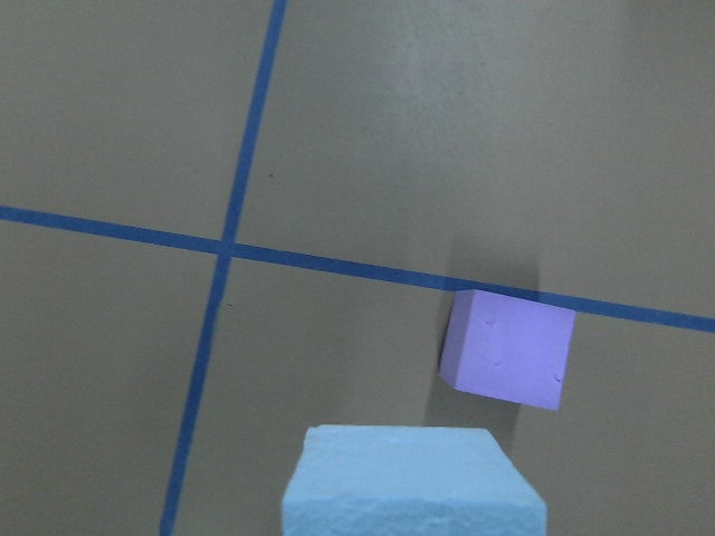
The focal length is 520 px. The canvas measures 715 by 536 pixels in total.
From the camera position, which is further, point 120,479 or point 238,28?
point 238,28

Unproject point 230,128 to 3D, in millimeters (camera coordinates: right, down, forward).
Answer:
(-91, -99, 371)

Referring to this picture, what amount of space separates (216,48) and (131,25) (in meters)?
0.064

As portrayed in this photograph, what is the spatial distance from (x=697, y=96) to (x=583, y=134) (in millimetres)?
92

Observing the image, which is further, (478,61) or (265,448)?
(478,61)

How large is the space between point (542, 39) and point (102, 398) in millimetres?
405

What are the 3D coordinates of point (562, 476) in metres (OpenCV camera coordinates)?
(0.141, 0.145, 0.355)

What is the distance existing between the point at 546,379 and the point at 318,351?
0.149 m

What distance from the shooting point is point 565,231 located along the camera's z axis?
1.211 feet

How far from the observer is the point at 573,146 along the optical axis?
374mm

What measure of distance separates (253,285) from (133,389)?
0.108 meters

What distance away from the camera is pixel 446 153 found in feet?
1.221

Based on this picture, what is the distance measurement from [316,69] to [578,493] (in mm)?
351

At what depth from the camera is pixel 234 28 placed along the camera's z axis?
377 millimetres

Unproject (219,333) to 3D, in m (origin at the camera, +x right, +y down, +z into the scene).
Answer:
(-0.096, 0.047, 0.359)

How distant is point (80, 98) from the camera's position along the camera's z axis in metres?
0.369

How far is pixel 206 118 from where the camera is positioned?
37.1 cm

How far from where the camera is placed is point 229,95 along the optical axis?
14.67 inches

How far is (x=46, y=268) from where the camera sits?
0.358 m

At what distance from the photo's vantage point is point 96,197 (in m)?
0.363
